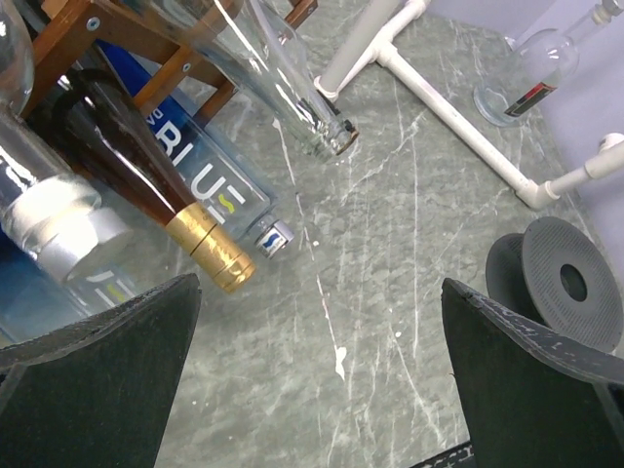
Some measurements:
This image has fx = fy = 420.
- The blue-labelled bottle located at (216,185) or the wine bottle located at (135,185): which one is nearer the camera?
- The wine bottle is in front.
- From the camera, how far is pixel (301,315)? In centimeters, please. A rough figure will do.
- About 45 cm.
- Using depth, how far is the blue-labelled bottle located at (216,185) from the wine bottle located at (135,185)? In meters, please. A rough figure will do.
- About 0.09 m, straight-line.
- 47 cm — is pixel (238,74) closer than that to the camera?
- yep
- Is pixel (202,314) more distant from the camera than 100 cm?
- nope
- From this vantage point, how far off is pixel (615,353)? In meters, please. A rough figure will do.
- Roughly 0.64 m from the viewpoint.
